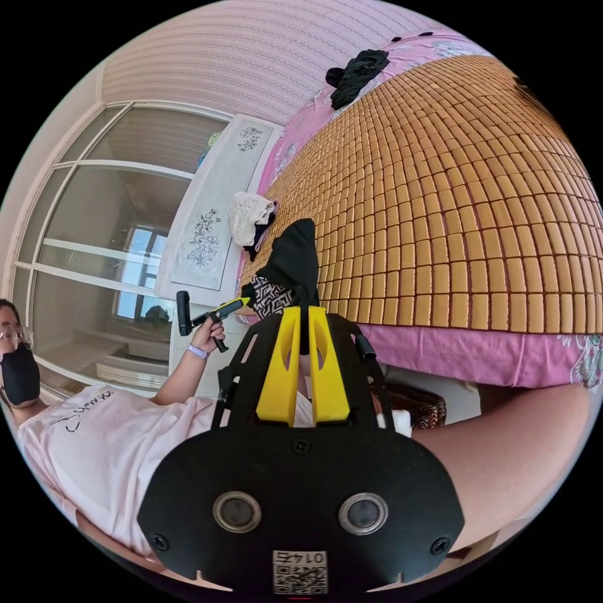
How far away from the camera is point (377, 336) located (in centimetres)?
23.4

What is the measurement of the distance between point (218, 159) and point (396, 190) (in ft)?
4.50

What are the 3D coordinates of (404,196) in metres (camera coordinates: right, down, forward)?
(0.161, -0.169, 0.209)

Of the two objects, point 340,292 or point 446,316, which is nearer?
point 446,316

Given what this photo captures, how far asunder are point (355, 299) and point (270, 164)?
4.432 ft

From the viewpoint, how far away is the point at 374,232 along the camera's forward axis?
25.5 centimetres

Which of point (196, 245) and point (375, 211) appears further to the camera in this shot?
point (196, 245)

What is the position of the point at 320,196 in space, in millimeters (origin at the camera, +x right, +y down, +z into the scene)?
(56, -291, 409)

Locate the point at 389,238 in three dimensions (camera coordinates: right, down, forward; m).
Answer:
(0.133, -0.103, 0.230)

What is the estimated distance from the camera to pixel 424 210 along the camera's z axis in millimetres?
184

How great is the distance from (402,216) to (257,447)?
29.5 centimetres

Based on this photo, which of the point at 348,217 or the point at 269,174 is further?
the point at 269,174

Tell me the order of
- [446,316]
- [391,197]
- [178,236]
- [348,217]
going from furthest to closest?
[178,236] > [348,217] > [391,197] > [446,316]

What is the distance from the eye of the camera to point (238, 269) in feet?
3.45

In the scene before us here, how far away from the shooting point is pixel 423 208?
18.5 cm

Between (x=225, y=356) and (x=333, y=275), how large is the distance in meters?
1.11

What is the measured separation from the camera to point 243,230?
2.288 ft

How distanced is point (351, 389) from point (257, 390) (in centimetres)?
3.9

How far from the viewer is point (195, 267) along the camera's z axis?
0.93 meters

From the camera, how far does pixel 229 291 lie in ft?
3.39

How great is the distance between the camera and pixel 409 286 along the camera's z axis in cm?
19.6

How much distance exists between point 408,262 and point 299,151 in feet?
2.78

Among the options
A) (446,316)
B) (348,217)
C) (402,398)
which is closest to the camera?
(446,316)
